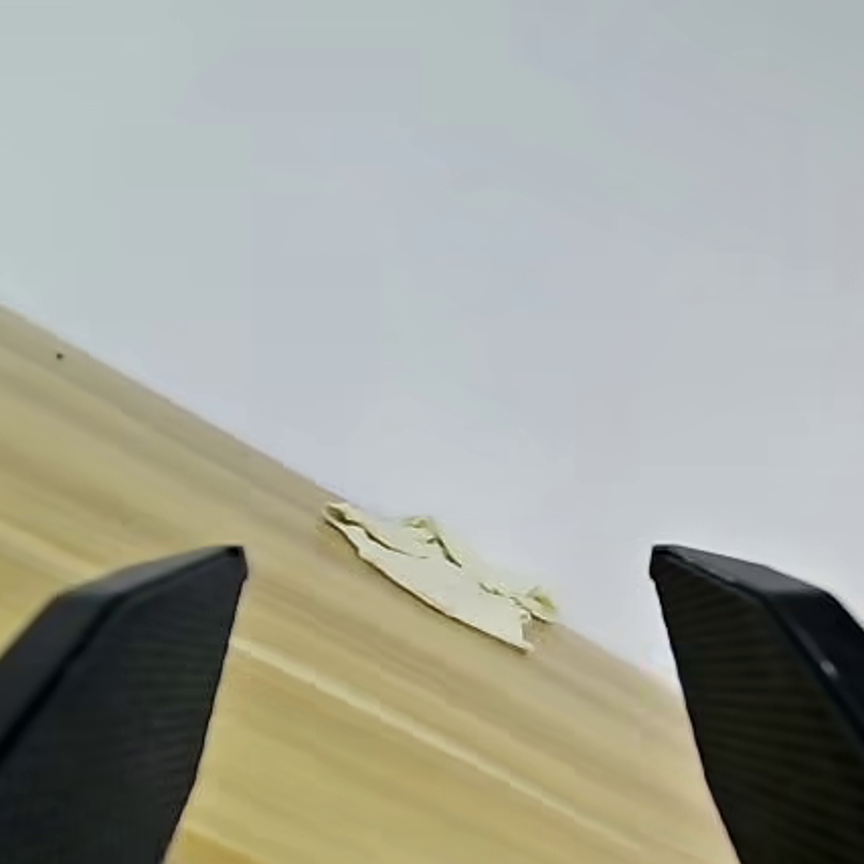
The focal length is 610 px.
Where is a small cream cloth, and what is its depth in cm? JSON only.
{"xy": [409, 551], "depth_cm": 57.0}
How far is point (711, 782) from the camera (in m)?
0.08
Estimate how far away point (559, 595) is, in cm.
65.5
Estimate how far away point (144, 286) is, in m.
0.55
